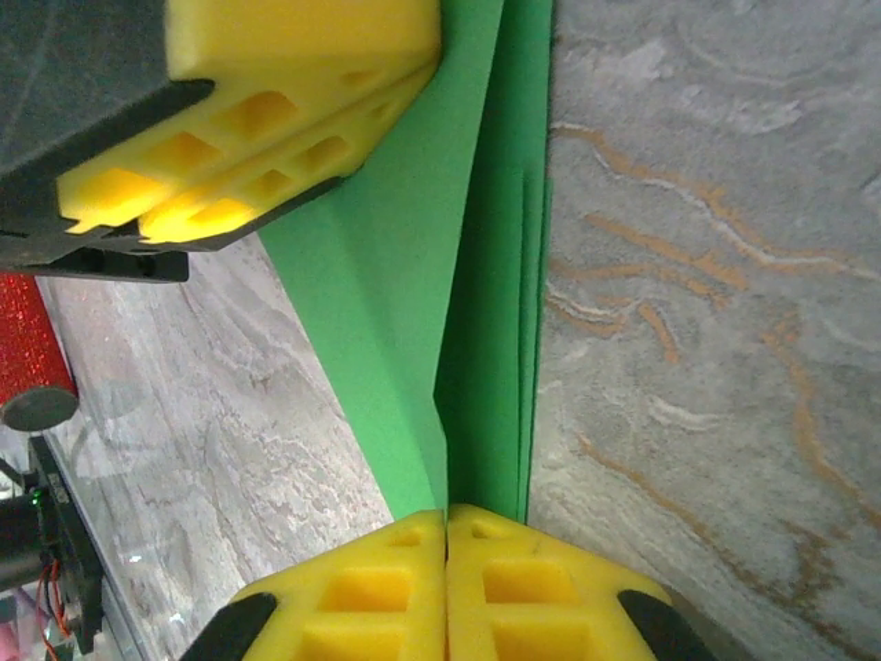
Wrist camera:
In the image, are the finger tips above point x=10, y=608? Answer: yes
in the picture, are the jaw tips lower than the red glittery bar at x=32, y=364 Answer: yes
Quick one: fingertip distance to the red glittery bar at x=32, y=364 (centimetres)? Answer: around 34.5 cm
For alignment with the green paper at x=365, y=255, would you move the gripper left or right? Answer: left
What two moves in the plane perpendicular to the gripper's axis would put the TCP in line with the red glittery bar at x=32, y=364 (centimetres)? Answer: left: 25.2 cm; down: 8.6 cm
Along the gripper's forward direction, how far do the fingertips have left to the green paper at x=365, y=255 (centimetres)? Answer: around 3.8 cm
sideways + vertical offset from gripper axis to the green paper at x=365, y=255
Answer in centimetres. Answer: left: 1.7 cm; up: 3.9 cm
